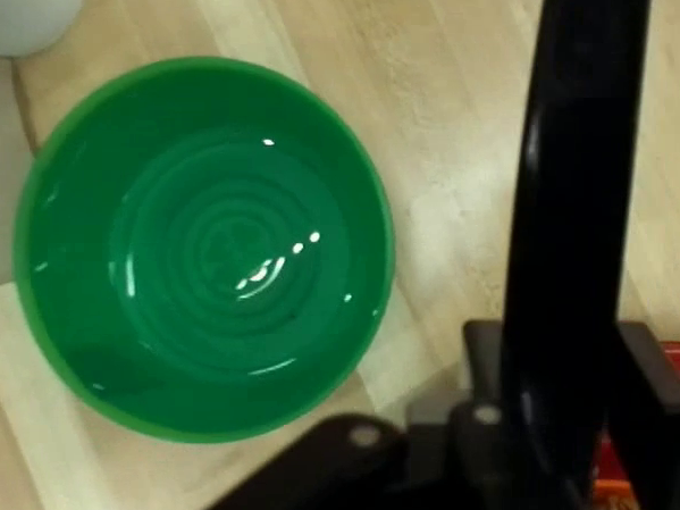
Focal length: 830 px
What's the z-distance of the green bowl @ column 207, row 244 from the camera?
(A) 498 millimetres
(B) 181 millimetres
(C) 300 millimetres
C
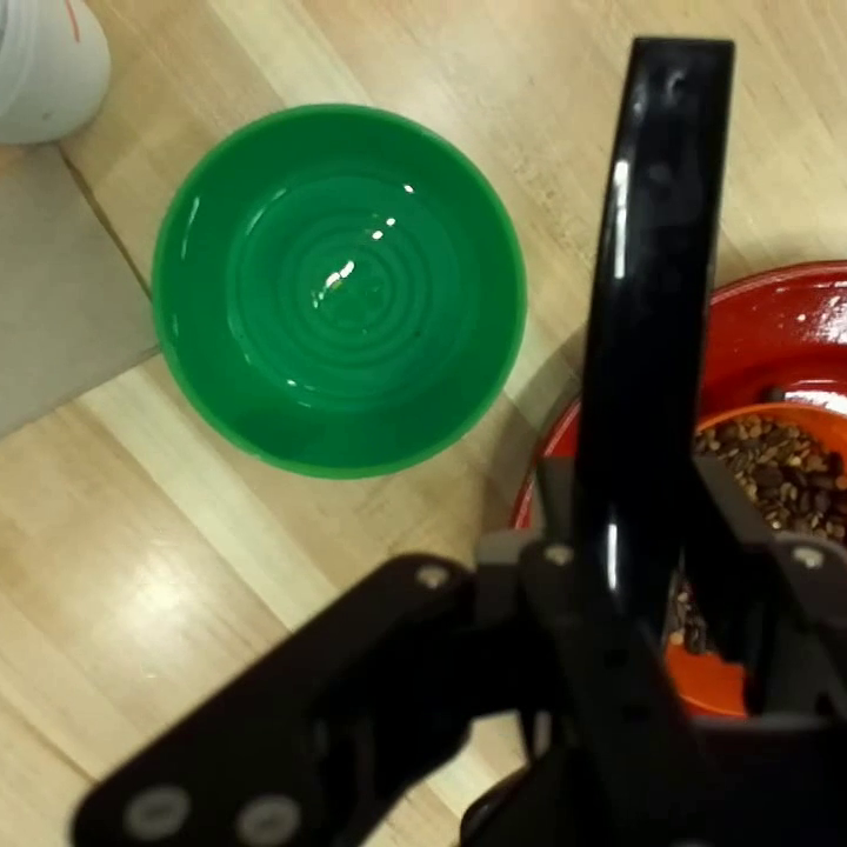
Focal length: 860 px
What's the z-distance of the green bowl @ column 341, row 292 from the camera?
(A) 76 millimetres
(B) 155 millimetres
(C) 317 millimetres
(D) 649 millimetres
C
